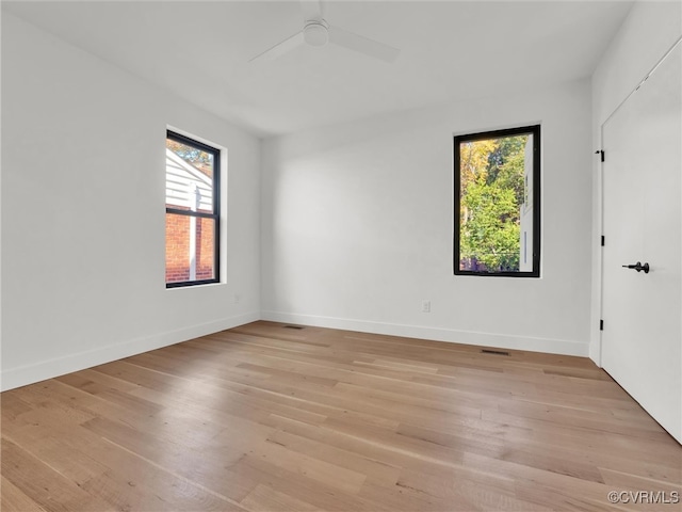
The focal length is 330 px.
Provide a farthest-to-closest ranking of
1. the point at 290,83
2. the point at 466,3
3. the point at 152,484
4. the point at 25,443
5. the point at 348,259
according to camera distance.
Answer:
the point at 348,259, the point at 290,83, the point at 466,3, the point at 25,443, the point at 152,484

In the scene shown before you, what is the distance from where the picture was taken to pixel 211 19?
7.73 ft

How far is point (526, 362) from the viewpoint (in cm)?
297

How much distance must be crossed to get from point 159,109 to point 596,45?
157 inches

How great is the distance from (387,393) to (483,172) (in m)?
2.61

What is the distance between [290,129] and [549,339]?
155 inches

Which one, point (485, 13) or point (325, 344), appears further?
point (325, 344)

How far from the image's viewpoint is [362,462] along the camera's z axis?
152cm

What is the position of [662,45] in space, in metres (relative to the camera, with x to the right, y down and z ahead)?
(1.84, -1.21, 1.88)

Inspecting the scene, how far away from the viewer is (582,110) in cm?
312

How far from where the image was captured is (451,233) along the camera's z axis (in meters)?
3.64

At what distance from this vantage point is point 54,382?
8.04 ft

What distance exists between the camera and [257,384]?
7.98 ft

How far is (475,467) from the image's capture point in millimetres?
1479

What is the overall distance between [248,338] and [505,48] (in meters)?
3.72

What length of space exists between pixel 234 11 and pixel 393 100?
1.88 metres

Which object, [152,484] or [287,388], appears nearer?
[152,484]

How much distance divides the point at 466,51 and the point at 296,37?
1.48 m

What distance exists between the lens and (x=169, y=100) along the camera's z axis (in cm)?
347

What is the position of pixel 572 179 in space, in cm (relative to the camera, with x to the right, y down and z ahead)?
(222, -73, 314)

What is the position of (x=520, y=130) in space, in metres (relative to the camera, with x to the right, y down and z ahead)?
(1.89, -1.31, 3.44)

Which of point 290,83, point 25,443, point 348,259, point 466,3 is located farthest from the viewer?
point 348,259
